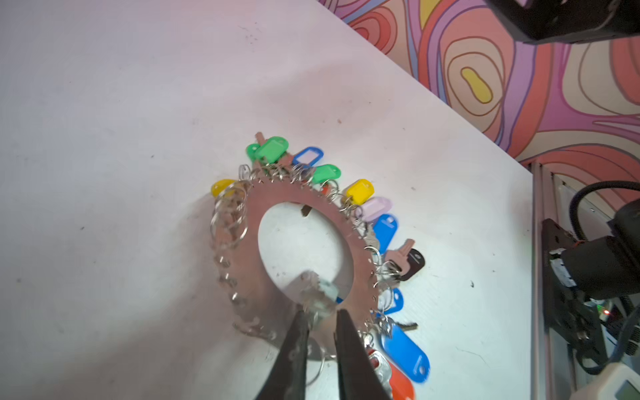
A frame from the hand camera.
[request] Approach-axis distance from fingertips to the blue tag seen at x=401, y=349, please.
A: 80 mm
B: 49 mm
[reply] B: 49 mm
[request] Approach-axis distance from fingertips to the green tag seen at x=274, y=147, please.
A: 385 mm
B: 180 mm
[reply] B: 180 mm
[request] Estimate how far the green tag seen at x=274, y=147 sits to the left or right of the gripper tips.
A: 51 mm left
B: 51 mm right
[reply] A: 51 mm left
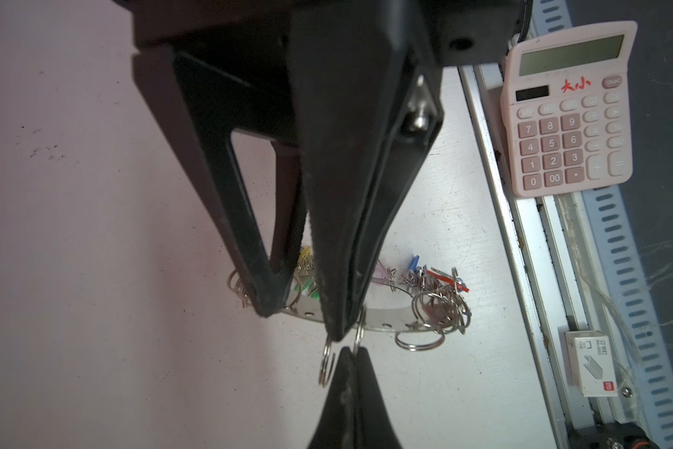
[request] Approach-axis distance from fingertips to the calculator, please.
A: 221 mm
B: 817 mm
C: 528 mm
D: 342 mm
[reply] A: 221 mm
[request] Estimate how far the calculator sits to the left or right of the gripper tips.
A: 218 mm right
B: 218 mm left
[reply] A: 218 mm right
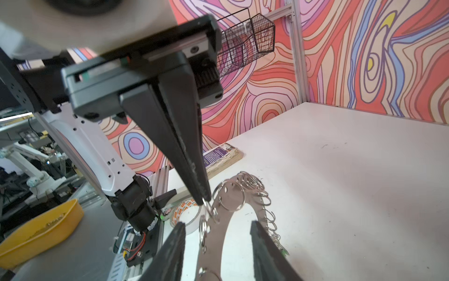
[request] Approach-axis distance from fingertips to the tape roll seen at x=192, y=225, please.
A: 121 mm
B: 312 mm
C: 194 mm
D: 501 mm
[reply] C: 194 mm
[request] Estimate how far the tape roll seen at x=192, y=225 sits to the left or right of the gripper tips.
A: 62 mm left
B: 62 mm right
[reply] A: 62 mm left
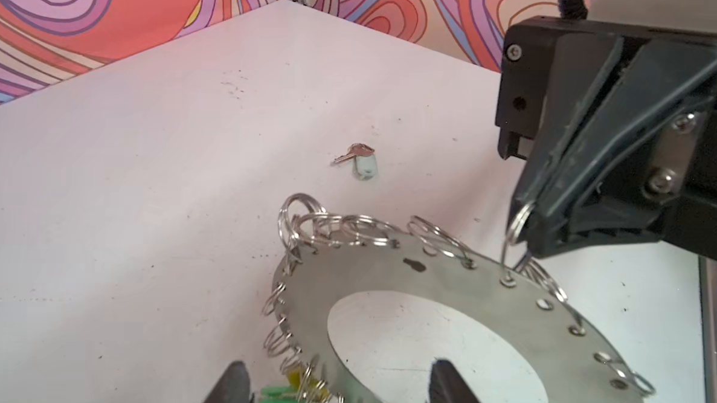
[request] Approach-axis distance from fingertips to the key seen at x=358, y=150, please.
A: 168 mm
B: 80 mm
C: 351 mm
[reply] C: 351 mm
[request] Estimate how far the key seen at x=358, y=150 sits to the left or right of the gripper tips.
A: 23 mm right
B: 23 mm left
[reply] A: 23 mm right
